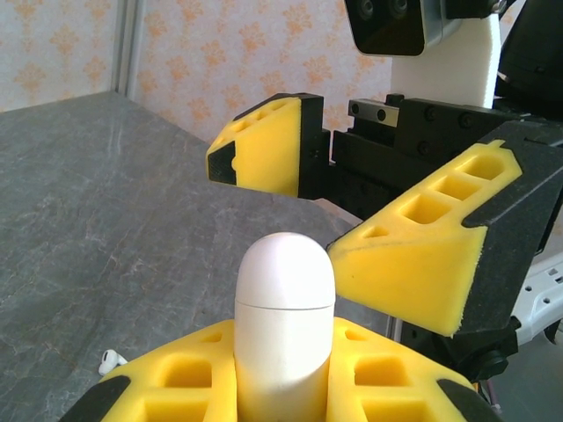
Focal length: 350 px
Between the white charging case at <283, 299> and the table at <88, 220>, the one that comes first in depth is the white charging case.
The distance from the camera to the point at <375, 42> comes out to fifteen centimetres.
The actual distance between the white charging case at <283, 299> and the table at <88, 220> is close to forty-seven centimetres.
Going straight from the point at <261, 312> to the point at <264, 221> covers fifty-three centimetres.
The point at <160, 230> has a depth from the camera of forty-nine centimetres.
